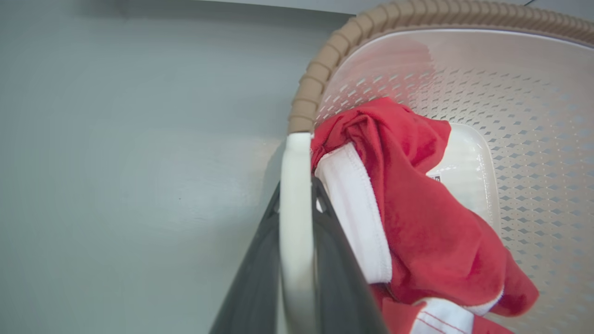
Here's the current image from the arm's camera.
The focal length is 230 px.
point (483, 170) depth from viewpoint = 0.256 metres
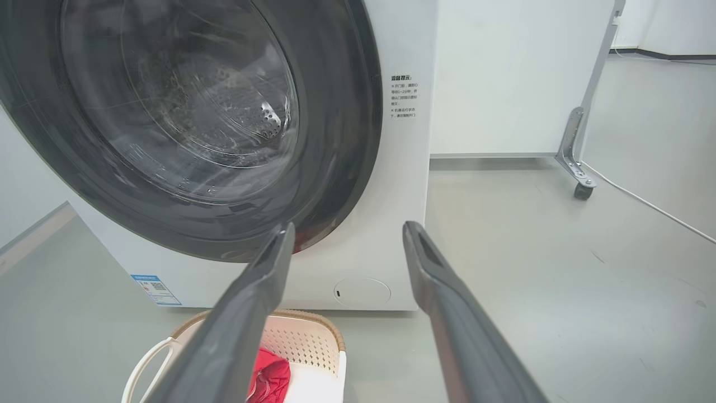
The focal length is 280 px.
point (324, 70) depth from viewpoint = 0.285 metres
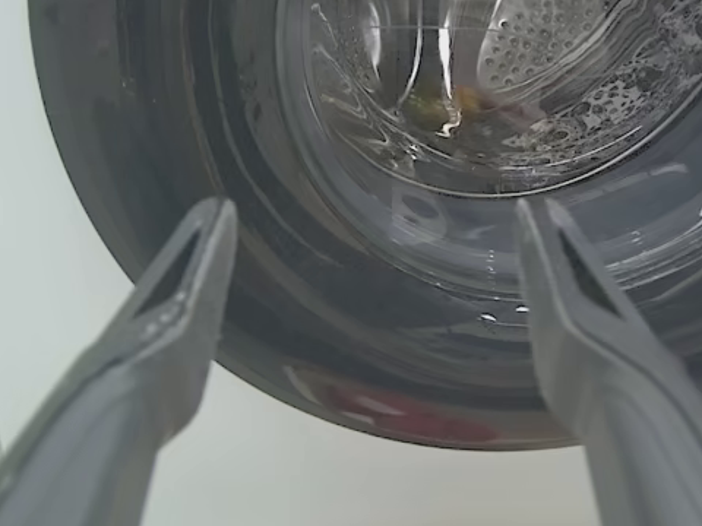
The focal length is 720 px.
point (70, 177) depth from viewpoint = 0.308 metres
